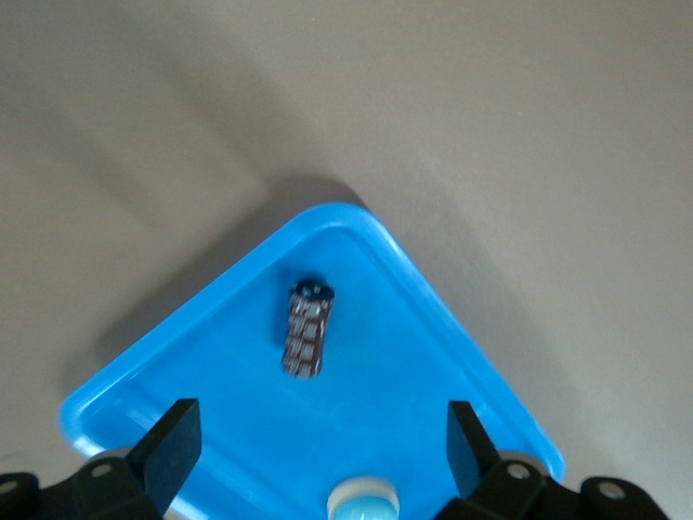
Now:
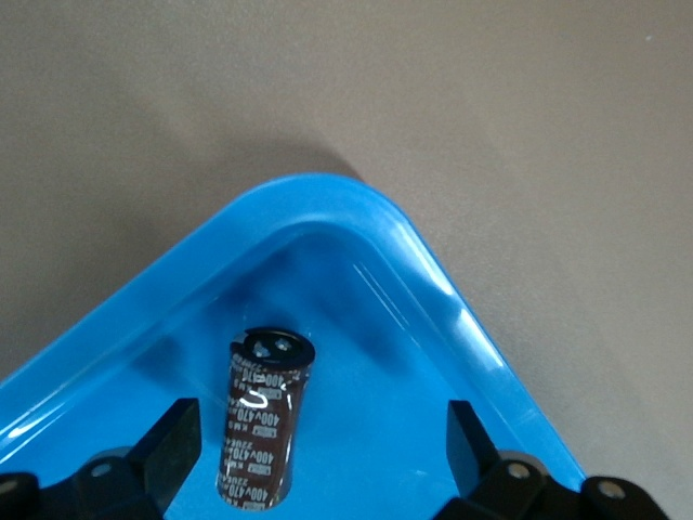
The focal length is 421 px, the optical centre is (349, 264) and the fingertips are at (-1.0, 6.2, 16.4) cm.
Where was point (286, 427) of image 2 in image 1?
[320, 333]
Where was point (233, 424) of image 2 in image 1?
[291, 331]
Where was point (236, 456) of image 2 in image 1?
[294, 348]
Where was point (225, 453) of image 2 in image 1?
[288, 347]
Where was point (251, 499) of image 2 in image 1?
[302, 371]
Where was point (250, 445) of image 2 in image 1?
[301, 342]
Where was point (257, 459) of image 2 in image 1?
[305, 350]
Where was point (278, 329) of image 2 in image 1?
[315, 280]
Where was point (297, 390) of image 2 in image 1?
[325, 314]
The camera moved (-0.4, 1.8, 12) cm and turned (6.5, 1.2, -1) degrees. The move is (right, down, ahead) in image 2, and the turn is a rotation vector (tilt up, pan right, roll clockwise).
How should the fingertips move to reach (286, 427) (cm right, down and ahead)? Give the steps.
In image 1: (320, 333)
Lens distortion: small
With the camera's turn undone = (320, 333) rotated by (-6.5, -1.2, 1) degrees = (309, 383)
Shift in y = 383 - 427 = -44 px
Pixels from centre = 383 - 264 = 119 px
Depth = (focal length * move down - pixels from centre * move ahead) / shift = (421 * 1.8 - 119 * 12) / (-44) = (757.8 - 1428) / (-44) = -670.2 / (-44) = 15.2 cm
Right of the camera = (x - centre x) * depth / focal length = (286 - 349) * 15.2 / 421 = -2.3 cm
Down from the camera = (y - centre y) * depth / focal length = (427 - 264) * 15.2 / 421 = 5.9 cm
From the fingertips = (right, down, depth) - fingertips = (-2.3, 5.9, 15.2) - (-1.0, 6.2, 16.4) = (-1.3, -0.3, -1.2) cm
Would the fingertips close on that exact spot? yes
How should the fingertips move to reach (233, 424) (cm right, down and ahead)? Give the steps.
In image 1: (291, 331)
Lens distortion: small
With the camera's turn undone = (291, 331) rotated by (-6.5, -1.2, 1) degrees = (279, 380)
Shift in x = 279 - 233 = 46 px
Pixels from centre = 279 - 349 = -70 px
Depth = (focal length * move right - pixels from centre * move ahead) / shift = (421 * (-0.4) - (-70) * 12) / 46 = (-168.4 - (-840)) / 46 = 671.6 / 46 = 14.6 cm
Right of the camera = (x - centre x) * depth / focal length = (233 - 349) * 14.6 / 421 = -4.0 cm
Down from the camera = (y - centre y) * depth / focal length = (424 - 264) * 14.6 / 421 = 5.5 cm
From the fingertips = (right, down, depth) - fingertips = (-4.0, 5.5, 14.6) - (-1.0, 6.2, 16.4) = (-3.0, -0.7, -1.8) cm
Would the fingertips close on that exact spot? maybe
